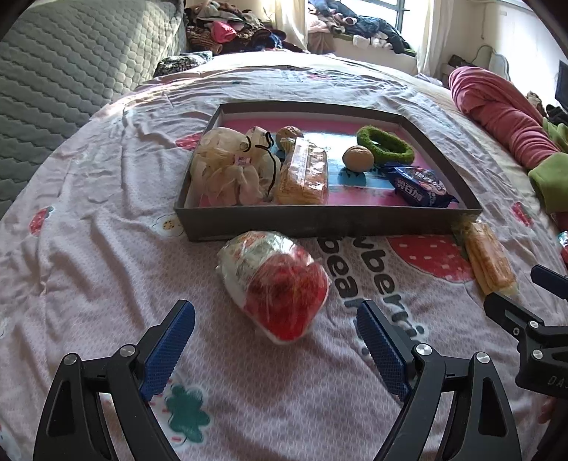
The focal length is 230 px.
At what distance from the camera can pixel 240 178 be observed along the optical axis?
188 mm

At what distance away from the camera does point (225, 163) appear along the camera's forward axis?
0.633 feet

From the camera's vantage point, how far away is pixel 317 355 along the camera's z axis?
0.12 meters

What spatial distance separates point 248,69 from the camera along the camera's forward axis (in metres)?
0.59

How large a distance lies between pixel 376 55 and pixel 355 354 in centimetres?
295.8

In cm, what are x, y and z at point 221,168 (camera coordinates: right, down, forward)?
(-5.4, -5.5, 19.1)

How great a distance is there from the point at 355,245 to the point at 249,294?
0.348ft

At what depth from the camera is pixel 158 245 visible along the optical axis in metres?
0.17

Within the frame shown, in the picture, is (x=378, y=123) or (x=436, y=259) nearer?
(x=436, y=259)

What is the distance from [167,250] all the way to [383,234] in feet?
0.61

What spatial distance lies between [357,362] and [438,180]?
0.20 m

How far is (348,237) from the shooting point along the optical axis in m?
0.19

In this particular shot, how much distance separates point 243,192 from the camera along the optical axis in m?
0.18

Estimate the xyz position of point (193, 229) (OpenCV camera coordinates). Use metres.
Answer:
(-0.072, -0.001, 0.173)

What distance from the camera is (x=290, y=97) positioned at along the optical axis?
388 millimetres

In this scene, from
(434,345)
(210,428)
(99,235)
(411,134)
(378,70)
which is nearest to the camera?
(210,428)

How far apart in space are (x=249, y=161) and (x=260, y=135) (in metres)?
0.03

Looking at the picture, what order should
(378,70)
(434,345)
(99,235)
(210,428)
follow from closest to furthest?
(210,428), (434,345), (99,235), (378,70)

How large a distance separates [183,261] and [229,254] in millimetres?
55

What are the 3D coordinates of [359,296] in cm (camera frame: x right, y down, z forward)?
(5.5, 4.7, 15.6)

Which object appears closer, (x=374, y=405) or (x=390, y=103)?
(x=374, y=405)

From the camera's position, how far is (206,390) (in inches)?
4.02
